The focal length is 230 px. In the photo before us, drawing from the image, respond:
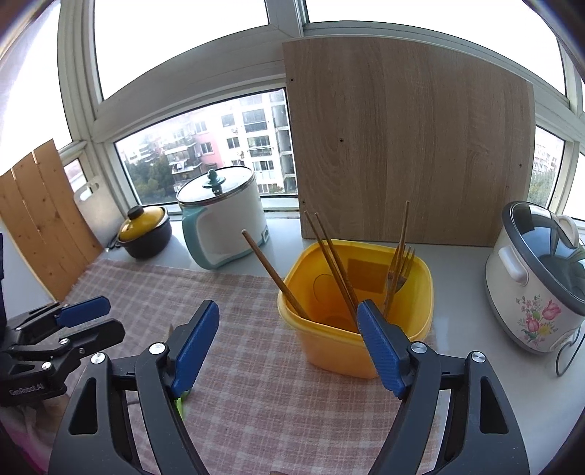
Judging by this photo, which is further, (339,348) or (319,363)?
(319,363)

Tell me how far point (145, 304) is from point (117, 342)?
337mm

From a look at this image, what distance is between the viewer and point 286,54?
298 millimetres

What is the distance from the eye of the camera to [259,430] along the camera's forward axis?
20.7cm

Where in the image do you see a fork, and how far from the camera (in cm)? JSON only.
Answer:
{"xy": [397, 278], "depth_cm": 22.3}

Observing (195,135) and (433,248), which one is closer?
(433,248)

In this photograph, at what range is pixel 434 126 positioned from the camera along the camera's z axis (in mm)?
300

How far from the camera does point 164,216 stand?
51.6 cm

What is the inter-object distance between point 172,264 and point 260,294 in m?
0.250

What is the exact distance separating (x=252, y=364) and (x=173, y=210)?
0.578 m

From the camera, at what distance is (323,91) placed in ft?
1.065

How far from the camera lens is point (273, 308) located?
35.7cm

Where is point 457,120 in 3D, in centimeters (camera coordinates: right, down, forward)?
(30.7, -22.3, 27.6)

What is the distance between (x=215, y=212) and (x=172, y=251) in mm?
234

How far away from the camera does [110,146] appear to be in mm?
547

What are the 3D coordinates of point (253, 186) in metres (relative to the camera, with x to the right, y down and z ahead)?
(-0.068, -0.109, 0.422)

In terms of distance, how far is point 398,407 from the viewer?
0.201 m

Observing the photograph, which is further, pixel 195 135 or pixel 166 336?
pixel 195 135
